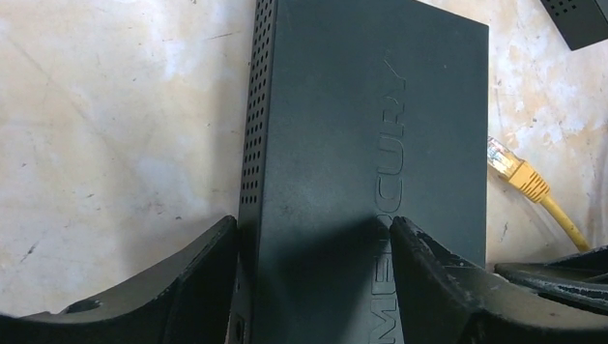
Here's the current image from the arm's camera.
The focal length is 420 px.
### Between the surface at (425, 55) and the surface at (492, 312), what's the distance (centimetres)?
Straight line: 12.2 centimetres.

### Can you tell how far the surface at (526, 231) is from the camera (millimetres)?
Roughly 217 millimetres.

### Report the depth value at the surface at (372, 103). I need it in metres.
Approximately 0.154 metres.

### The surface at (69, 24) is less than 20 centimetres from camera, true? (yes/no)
yes

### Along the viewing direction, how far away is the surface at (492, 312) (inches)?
2.6 inches or so.

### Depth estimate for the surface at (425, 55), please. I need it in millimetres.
Roughly 166 millimetres from the viewpoint.

